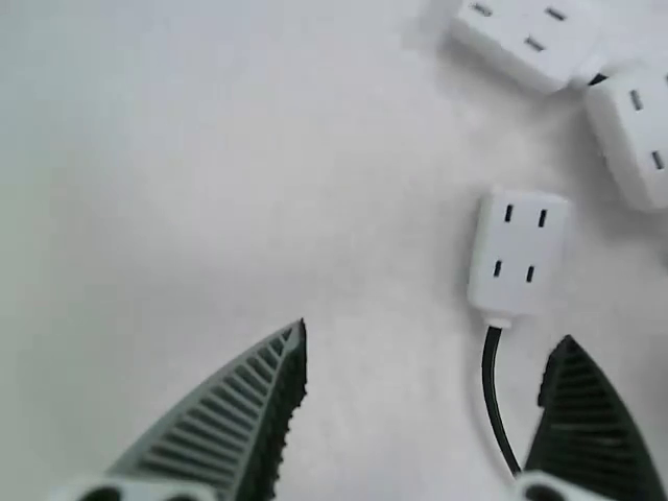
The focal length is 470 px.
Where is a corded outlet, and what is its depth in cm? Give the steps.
Position in the image: (518, 252)
Edge pixels: (505, 318), (530, 192)
Apparent size = √((530 - 505)² + (318 - 192)²) = 128 px
True size ≈ 4.9 cm
Distance = focal length · true size / apparent size = 470 · 4.9 / 128 = 18.0 cm
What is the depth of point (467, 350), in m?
0.189
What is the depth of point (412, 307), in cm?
19.0
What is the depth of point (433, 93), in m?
0.171
